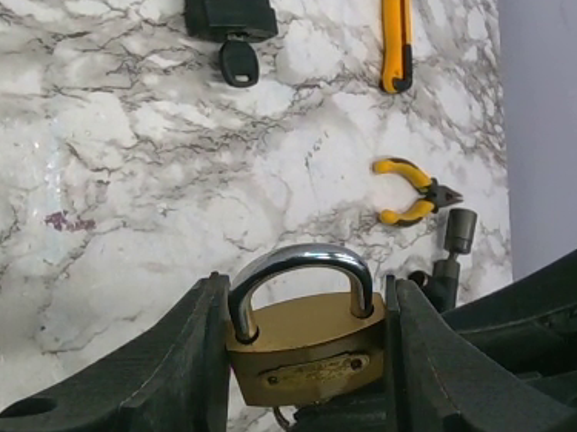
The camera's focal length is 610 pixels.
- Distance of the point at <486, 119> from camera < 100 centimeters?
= Yes.
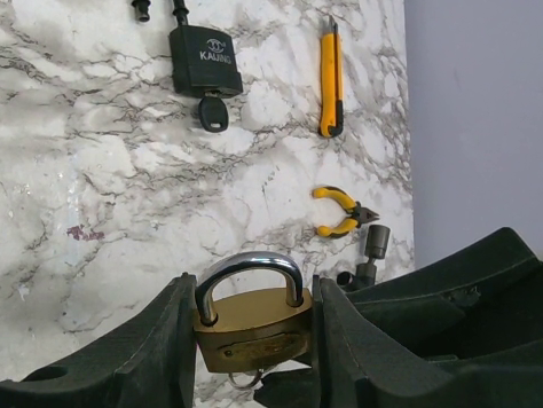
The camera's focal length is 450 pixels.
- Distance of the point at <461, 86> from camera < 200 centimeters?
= Yes.
